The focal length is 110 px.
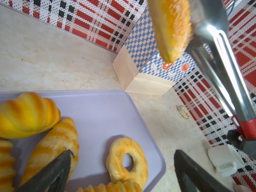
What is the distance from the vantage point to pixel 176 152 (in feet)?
0.313

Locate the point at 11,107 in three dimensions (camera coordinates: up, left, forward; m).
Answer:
(-0.015, 0.167, 0.146)

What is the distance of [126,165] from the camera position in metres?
0.253

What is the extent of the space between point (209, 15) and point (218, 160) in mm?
563

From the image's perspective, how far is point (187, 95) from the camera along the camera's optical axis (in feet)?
2.530

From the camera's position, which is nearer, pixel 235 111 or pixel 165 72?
pixel 235 111

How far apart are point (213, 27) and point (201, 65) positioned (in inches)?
2.19

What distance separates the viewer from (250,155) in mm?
157

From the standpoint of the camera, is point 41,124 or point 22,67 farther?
point 22,67

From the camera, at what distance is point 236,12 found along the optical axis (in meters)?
0.624

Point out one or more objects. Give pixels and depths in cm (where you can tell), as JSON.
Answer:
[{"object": "ring doughnut", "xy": [126, 159]}, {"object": "seeded bun", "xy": [172, 30], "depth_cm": 13.3}, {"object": "lilac tray", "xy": [107, 113], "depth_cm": 31.1}, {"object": "paper bag", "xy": [139, 43], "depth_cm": 36.6}]

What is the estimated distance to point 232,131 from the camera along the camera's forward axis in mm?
180

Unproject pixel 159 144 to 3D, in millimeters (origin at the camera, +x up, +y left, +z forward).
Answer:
(-150, -104, 368)

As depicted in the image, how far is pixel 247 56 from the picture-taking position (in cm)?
58.0

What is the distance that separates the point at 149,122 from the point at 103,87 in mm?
204

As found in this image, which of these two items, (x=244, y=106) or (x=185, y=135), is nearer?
(x=244, y=106)

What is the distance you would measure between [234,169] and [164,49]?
551 millimetres

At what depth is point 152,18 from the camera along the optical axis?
0.144 m
